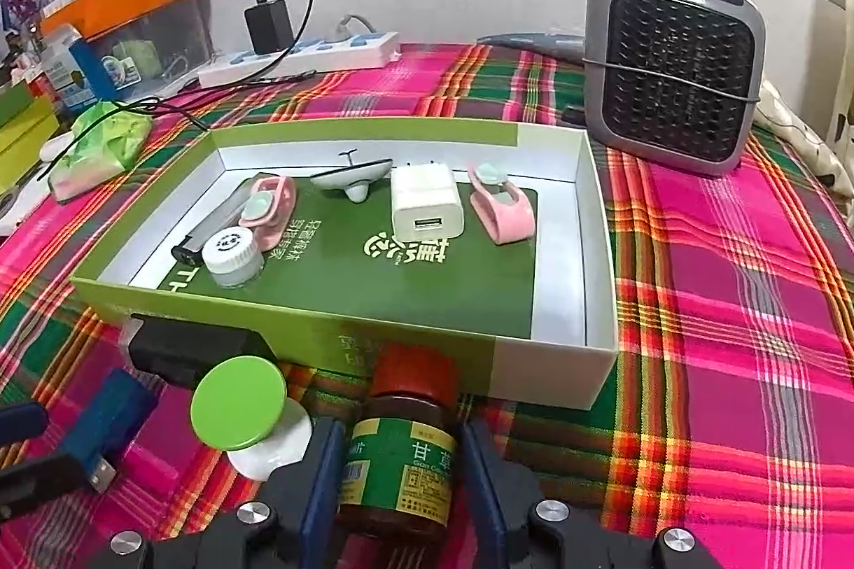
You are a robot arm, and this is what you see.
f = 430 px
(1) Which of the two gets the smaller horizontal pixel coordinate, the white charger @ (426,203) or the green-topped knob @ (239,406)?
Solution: the green-topped knob
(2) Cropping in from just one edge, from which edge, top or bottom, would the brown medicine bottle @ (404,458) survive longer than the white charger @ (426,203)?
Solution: top
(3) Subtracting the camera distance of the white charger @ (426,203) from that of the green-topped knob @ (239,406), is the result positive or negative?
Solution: negative
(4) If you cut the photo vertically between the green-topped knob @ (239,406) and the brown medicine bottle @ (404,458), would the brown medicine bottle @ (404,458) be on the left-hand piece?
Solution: no
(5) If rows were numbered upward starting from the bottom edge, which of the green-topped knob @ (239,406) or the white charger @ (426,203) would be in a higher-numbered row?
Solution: the white charger
